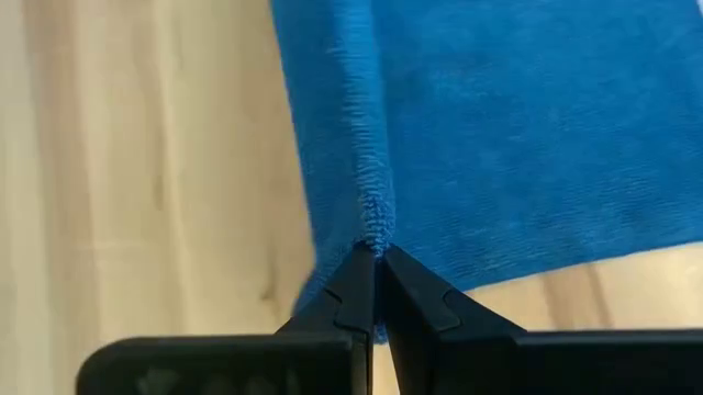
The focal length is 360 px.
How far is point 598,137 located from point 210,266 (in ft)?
0.618

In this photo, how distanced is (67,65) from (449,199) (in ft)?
0.698

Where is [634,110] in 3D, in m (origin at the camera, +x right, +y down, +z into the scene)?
(0.126, -0.038, 0.157)

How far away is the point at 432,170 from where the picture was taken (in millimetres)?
157

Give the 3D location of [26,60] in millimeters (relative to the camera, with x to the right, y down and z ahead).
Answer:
(-177, -74, 194)

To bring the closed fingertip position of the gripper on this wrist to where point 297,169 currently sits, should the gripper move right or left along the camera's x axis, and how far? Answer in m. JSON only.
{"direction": "left", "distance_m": 0.037}

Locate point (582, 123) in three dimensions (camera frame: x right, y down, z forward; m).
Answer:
(0.104, -0.033, 0.158)

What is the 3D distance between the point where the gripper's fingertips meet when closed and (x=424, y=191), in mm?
56

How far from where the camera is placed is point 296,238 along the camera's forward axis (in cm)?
17.2

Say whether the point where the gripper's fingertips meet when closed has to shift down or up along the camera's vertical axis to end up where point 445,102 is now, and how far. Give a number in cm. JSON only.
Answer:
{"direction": "up", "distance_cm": 6.1}

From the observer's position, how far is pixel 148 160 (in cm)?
18.2

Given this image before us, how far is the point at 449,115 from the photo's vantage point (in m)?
0.159

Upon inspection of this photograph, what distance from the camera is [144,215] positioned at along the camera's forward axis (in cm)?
17.9

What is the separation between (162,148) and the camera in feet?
0.598

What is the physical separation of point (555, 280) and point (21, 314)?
259 millimetres

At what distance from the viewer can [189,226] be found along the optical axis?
0.579ft

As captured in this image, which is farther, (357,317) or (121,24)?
(121,24)

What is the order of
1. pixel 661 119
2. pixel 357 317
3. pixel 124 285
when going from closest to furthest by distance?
pixel 357 317 → pixel 661 119 → pixel 124 285

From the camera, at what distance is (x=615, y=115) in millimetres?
157

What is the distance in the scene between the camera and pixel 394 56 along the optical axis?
0.535 ft

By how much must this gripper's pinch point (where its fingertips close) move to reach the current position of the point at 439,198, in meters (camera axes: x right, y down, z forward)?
(0.028, -0.018, 0.046)

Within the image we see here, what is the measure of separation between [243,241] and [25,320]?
0.118 m

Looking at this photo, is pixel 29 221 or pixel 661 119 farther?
pixel 29 221

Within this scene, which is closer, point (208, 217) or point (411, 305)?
point (411, 305)

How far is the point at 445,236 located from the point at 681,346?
11.8cm

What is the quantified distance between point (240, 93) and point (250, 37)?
31 mm

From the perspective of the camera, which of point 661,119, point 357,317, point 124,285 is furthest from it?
point 124,285
